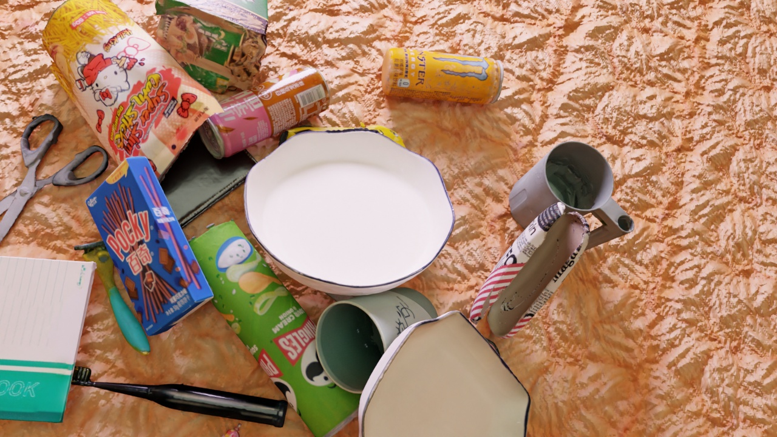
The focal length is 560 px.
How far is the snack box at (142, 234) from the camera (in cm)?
54.5
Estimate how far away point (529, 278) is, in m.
0.57
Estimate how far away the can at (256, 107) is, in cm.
62.8
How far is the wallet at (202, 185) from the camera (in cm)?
62.1
